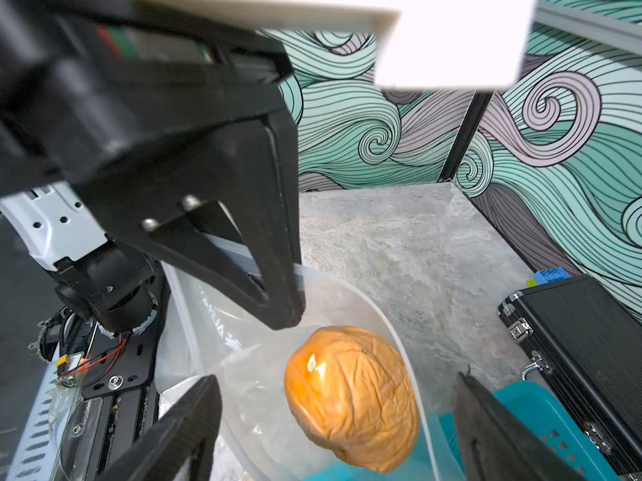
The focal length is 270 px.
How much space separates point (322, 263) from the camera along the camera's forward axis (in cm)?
52.9

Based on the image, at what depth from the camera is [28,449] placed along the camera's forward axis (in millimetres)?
320

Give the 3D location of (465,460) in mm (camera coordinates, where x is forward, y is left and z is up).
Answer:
(79, -43, -62)

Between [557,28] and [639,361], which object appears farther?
[557,28]

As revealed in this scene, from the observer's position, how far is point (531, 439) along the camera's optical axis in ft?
0.198

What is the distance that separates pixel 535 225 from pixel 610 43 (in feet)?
1.069

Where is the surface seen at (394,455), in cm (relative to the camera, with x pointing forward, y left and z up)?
(11.2, -3.1, -8.4)

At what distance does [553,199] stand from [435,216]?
0.241 meters

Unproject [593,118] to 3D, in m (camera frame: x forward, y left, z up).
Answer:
(0.469, -0.510, 0.214)

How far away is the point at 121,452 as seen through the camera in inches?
12.74

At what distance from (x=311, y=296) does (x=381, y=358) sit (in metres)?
0.040

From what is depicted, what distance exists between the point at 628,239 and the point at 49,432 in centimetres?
87.7

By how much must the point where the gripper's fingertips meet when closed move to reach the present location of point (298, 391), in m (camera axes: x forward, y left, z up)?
(0.018, 0.016, -0.009)

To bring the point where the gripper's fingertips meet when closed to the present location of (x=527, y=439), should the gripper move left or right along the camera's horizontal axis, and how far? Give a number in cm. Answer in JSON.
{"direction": "right", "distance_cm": 4.1}

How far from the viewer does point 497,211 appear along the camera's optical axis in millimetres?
675

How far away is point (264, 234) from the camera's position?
91mm

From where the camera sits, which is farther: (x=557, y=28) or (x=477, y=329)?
(x=557, y=28)

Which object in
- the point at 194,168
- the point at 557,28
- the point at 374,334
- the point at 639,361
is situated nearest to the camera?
the point at 194,168

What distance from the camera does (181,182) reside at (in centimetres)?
8.1

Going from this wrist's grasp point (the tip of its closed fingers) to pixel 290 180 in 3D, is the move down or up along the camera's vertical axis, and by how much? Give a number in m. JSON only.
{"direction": "up", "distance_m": 0.071}

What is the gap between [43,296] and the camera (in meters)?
0.438

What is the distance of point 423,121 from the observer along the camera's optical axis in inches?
27.38

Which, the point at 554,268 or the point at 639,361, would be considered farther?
the point at 554,268

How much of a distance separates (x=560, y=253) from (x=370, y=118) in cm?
50.5

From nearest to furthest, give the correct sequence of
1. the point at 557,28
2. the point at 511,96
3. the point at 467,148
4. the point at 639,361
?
1. the point at 639,361
2. the point at 557,28
3. the point at 511,96
4. the point at 467,148

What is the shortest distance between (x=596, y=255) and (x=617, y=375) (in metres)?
0.222

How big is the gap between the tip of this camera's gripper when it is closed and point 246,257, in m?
0.059
